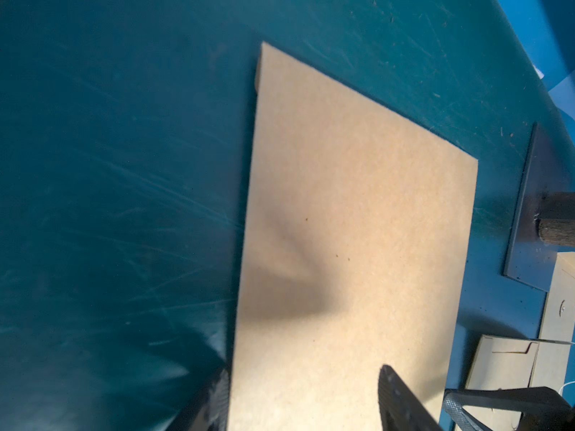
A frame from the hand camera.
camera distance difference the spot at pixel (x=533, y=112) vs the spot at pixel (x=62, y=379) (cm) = 14.0
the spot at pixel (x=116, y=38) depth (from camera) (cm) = 7.8
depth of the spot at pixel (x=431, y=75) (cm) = 14.4
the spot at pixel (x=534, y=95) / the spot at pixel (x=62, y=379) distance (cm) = 35.5
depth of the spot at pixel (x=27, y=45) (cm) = 7.0
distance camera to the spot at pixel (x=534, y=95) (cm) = 21.2
